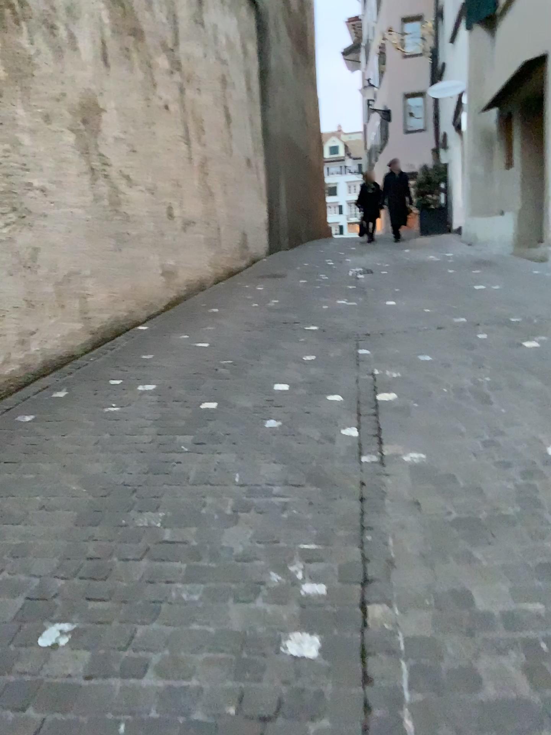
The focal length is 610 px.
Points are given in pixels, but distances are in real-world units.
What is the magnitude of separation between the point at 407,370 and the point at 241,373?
1.10m

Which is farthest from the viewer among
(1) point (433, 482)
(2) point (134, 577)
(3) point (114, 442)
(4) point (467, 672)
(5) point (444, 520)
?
(3) point (114, 442)

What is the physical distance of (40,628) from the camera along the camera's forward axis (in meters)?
1.75

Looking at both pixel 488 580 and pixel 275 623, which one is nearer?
pixel 275 623

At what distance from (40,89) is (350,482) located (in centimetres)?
360

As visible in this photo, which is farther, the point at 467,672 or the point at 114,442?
the point at 114,442

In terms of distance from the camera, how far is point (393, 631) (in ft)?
5.50

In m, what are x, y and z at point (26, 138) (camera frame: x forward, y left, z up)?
(4.12, 1.69, 1.50)

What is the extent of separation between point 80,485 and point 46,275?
2160 mm

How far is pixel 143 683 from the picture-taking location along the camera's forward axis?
153cm

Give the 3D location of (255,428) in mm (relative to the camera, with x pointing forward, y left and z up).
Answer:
(3172, 99, -357)

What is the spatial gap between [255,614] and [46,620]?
617mm

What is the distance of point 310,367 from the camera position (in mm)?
4129

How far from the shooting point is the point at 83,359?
15.4ft

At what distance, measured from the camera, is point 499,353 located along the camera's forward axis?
161 inches

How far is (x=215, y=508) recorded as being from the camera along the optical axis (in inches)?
93.8

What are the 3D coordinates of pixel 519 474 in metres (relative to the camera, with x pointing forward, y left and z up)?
(2.48, -1.00, -0.47)

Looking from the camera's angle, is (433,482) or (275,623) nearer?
(275,623)

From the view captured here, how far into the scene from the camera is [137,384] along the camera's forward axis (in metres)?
3.96

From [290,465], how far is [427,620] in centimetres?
112

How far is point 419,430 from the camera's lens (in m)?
3.01

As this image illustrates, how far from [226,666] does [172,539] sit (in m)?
0.66

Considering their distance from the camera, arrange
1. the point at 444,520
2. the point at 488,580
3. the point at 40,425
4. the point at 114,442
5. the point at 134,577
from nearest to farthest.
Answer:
the point at 488,580 < the point at 134,577 < the point at 444,520 < the point at 114,442 < the point at 40,425
